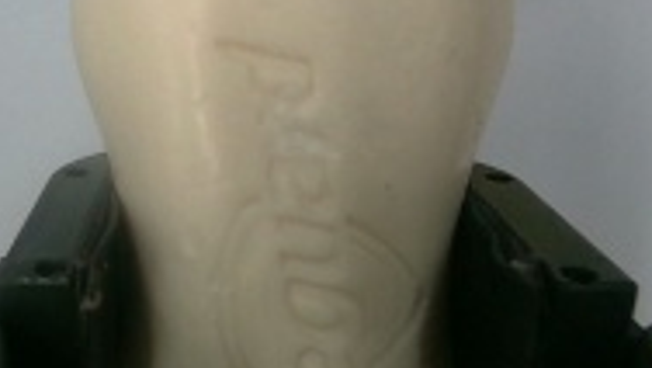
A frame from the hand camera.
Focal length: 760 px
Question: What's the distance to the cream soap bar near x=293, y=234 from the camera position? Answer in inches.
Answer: About 2.7in.

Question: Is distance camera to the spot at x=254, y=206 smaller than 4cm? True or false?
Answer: False

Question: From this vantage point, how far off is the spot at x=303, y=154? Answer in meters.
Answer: That's 0.066m.

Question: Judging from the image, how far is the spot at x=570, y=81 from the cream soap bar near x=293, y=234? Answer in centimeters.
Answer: About 17.0cm.

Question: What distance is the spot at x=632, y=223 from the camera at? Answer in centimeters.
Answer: The camera is 22.6cm from the spot at x=632, y=223.

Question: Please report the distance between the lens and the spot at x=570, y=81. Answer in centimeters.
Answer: The camera is 22.0cm from the spot at x=570, y=81.

